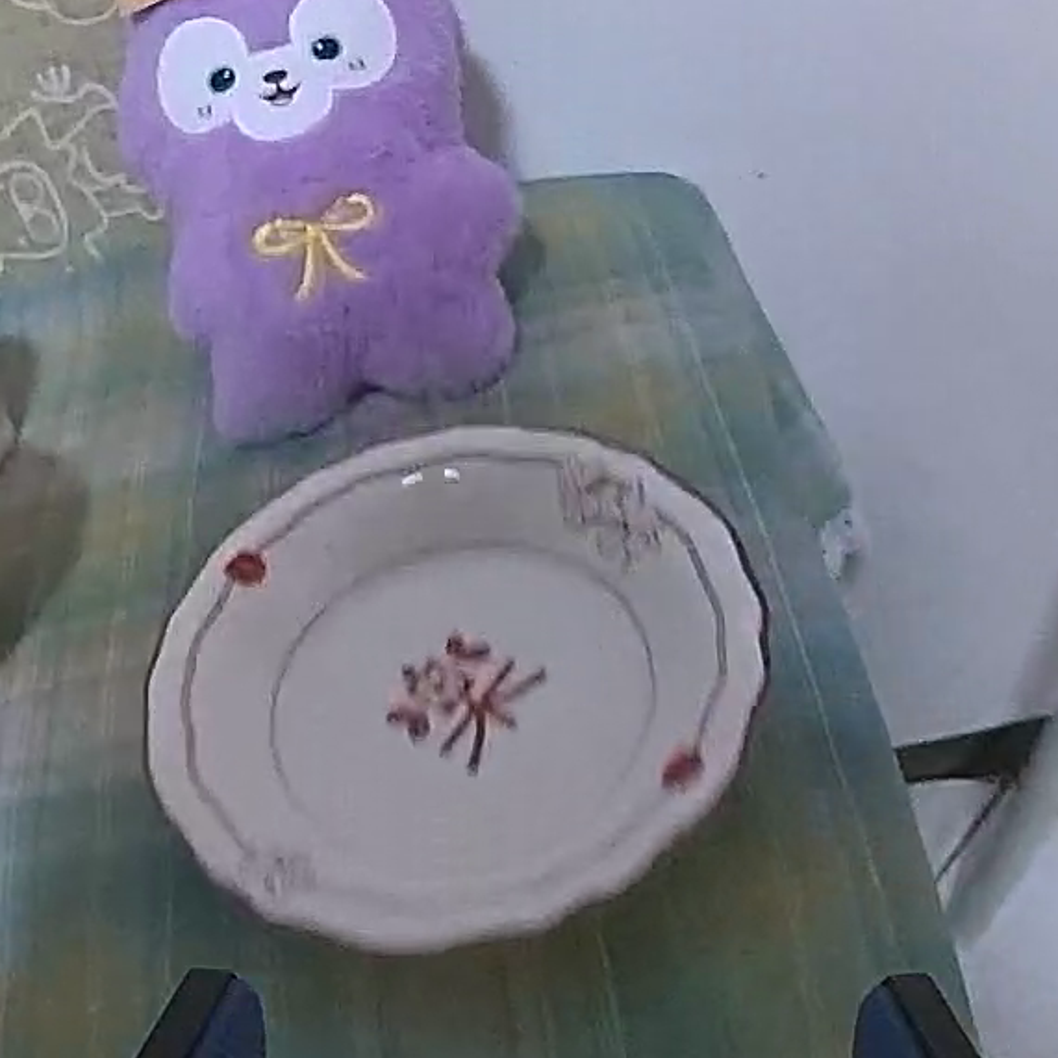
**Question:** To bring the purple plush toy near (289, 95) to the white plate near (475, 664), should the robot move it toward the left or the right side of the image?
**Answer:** right

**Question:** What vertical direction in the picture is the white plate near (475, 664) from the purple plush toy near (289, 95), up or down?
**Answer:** down

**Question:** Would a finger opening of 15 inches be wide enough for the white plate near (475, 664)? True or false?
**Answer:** true

